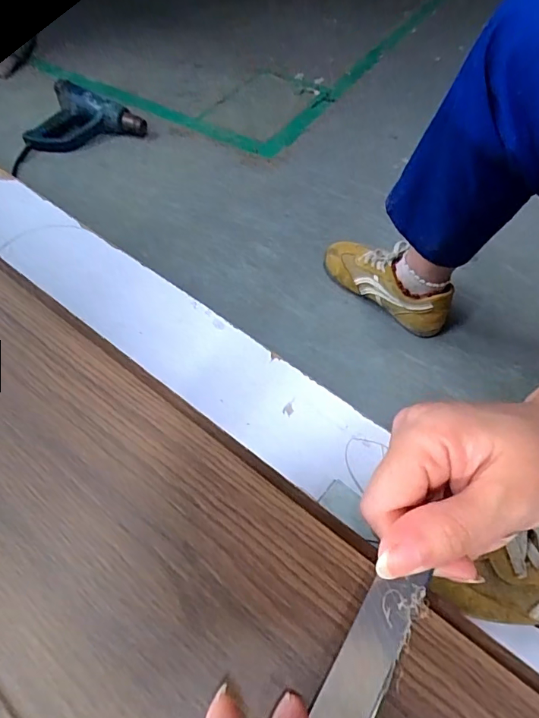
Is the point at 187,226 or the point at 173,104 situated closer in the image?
the point at 187,226

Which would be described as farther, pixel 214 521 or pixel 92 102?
pixel 92 102

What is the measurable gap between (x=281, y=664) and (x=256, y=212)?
85.3 centimetres

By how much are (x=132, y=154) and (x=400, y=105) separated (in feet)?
2.169

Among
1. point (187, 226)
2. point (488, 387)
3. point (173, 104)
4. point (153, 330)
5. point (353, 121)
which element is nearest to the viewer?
point (153, 330)

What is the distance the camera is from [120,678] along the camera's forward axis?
0.145 m

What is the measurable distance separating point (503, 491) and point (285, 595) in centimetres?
8.7

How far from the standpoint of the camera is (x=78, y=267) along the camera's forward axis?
590 millimetres

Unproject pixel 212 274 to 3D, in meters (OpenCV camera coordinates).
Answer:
(-0.103, -0.154, 0.810)

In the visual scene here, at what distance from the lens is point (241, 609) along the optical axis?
0.156 meters

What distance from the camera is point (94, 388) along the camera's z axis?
0.671 feet

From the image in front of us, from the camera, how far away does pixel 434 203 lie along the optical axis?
0.536 meters

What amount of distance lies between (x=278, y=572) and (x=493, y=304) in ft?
2.425

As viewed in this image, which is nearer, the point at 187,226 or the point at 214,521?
the point at 214,521

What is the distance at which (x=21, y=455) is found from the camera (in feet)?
0.610

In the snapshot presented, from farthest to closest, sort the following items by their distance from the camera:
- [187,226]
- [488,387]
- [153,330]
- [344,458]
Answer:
[187,226] > [488,387] > [153,330] > [344,458]

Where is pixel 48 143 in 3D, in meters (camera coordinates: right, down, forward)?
(-0.513, -0.501, 1.035)

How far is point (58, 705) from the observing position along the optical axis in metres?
0.141

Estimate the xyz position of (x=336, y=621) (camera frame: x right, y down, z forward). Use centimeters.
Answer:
(2.3, 9.0, 15.3)

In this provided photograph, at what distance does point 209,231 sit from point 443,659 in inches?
32.40

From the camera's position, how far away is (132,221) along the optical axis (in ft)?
2.940

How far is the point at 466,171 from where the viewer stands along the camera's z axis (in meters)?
0.478

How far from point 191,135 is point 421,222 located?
27.77 inches
